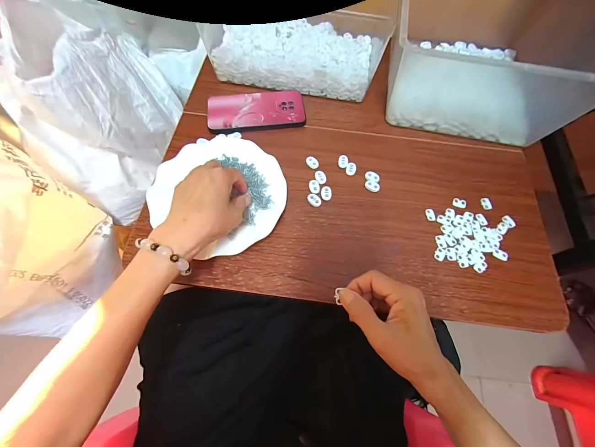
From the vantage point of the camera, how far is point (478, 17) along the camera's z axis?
0.528 meters

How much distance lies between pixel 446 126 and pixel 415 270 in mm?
254

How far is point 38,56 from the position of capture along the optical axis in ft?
2.051

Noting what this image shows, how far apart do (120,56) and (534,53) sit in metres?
0.851

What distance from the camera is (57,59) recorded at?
50.5 cm

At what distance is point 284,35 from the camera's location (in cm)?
51.1

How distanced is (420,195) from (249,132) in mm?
290

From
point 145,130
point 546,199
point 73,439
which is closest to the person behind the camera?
point 73,439

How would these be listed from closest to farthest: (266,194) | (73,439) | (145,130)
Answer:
(73,439)
(266,194)
(145,130)

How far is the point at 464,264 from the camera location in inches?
14.21

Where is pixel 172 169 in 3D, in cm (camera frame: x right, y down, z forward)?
(-18.2, -7.9, 38.7)

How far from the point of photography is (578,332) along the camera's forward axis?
78.8cm

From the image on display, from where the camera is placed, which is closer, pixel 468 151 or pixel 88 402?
pixel 88 402

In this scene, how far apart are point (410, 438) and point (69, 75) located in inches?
34.10

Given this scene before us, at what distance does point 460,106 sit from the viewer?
0.437m

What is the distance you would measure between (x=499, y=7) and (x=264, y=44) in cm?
44.8

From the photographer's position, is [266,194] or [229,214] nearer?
[229,214]

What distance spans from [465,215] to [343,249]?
0.191 m

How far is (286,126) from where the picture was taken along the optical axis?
45.5 cm

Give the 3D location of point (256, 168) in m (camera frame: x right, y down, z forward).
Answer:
(-0.062, -0.084, 0.407)

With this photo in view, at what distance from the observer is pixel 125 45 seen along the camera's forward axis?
0.636 m

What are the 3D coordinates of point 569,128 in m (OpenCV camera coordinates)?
(0.693, -0.242, 0.680)

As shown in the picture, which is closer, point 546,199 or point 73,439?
point 73,439
